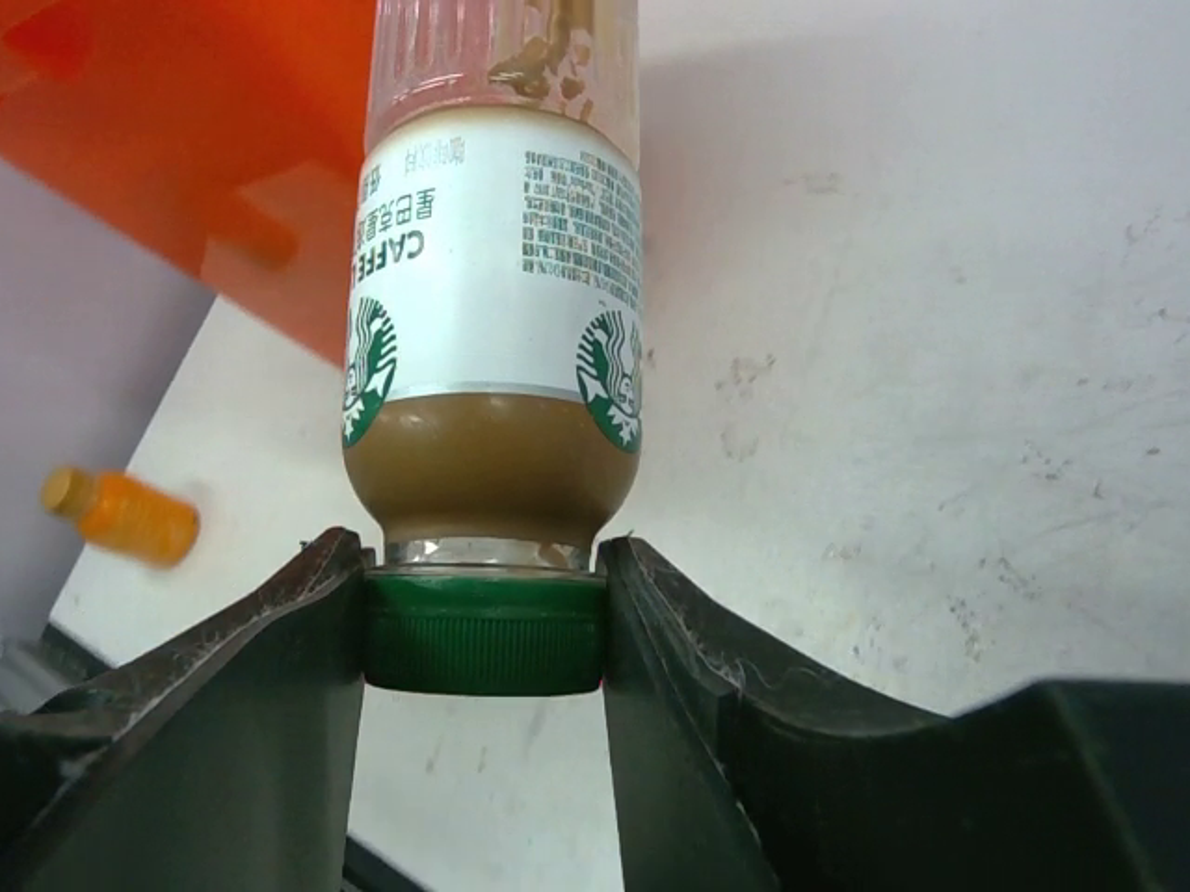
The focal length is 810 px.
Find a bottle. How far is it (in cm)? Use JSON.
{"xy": [131, 519], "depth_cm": 65.3}
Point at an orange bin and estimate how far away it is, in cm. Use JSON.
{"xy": [173, 106], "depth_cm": 36.2}
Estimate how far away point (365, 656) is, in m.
0.125
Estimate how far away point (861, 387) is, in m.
0.451
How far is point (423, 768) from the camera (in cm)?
49.6
